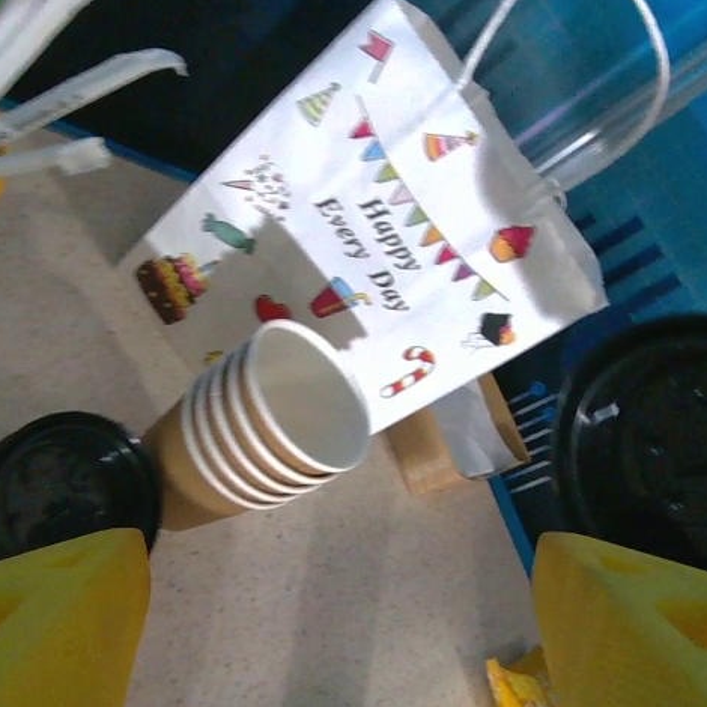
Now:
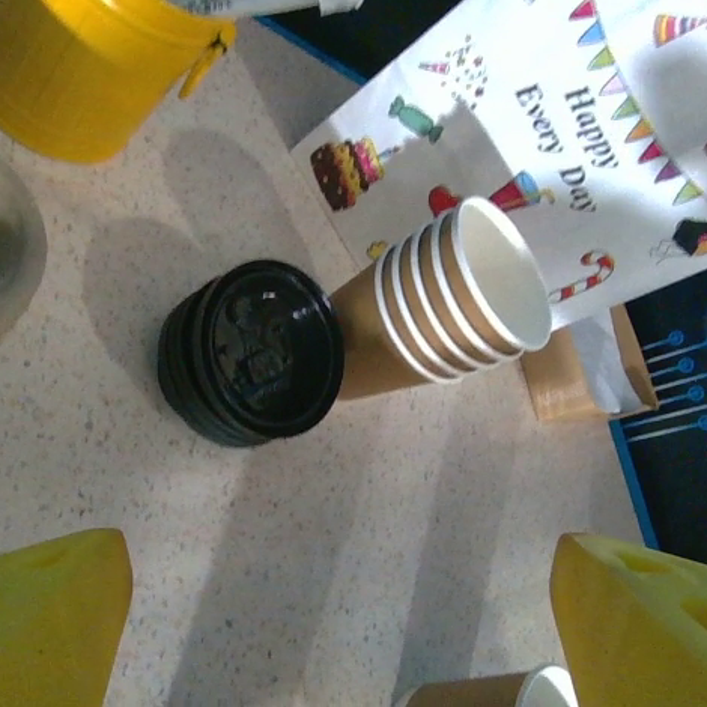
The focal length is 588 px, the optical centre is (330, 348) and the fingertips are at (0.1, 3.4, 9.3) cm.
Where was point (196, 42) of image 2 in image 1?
out of view
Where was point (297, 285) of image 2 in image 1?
[100, 431]
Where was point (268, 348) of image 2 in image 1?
[72, 503]
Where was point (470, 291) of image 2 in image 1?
[268, 424]
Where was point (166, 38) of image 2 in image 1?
out of view
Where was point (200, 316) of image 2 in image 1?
out of view
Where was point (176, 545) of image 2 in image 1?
out of view
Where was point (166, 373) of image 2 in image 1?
out of view
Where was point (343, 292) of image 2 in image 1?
[160, 425]
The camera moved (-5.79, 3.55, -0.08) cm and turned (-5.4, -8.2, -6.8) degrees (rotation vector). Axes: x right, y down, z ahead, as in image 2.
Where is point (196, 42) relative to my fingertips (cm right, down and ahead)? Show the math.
Match in image 1: out of view, so can't triangulate
Depth by eye ≈ 26.1 cm
Right of the camera = (x - centre x) * depth / focal length = (196 - 330) * 26.1 / 588 = -5.9 cm
Down from the camera = (y - centre y) * depth / focal length = (42 - 348) * 26.1 / 588 = -13.6 cm
Offset = (right, down, depth) - fingertips = (-5.9, -13.6, 26.1) - (0.1, 3.4, 9.3) = (-6.0, -17.0, 16.8) cm
Between the fingers? no
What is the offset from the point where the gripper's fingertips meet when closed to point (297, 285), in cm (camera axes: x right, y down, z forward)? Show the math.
Match in image 1: (100, 431)
Lens distortion: small
Without the rotation = (100, 431) rotated by (5.4, 8.2, 6.8) degrees = (189, 351)
Disparity in x = 189 - 297 = -108 px
Pixels from centre = 189 - 330 = -141 px
Depth = (focal length * move right - pixels from centre * move ahead) / disparity = (588 * (-5.79) - (-141) * (-0.08)) / (-108) = (-3404.52 - 11.28) / (-108) = -3415.8 / (-108) = 31.6 cm
Right of the camera = (x - centre x) * depth / focal length = (297 - 330) * 31.6 / 588 = -1.8 cm
Down from the camera = (y - centre y) * depth / focal length = (285 - 348) * 31.6 / 588 = -3.4 cm
Offset = (right, down, depth) - fingertips = (-1.8, -3.4, 31.6) - (0.1, 3.4, 9.3) = (-1.9, -6.8, 22.3) cm
Between the fingers? no
